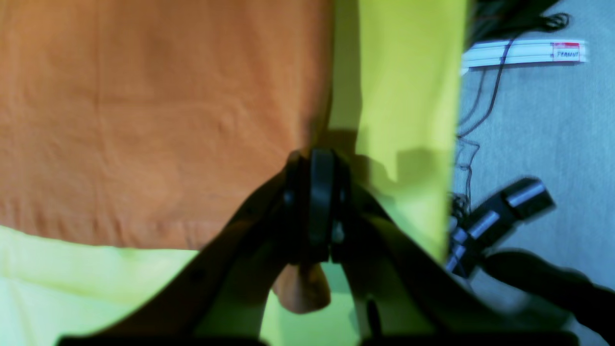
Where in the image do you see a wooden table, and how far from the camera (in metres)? I don't see the wooden table anywhere in the frame.
How far off is the white strip from whoever took this picture (metres)? Tell me briefly. Somewhere near 0.734 metres.
Estimate how far the point at 366,71 lies from the point at 303,26 in the physical scene. (in metres) Tell me briefly. About 0.046 metres.
